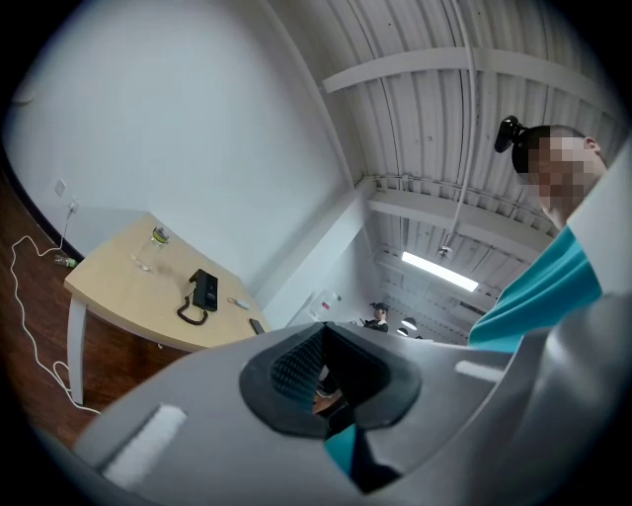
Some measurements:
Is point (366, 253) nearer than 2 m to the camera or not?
no
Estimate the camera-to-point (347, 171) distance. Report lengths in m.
Point (347, 171) sits about 1.73 m away.
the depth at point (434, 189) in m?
1.46 m.
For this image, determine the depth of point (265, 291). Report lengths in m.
The depth is 1.57 m.
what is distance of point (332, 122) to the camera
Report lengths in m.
It's about 1.26 m away.
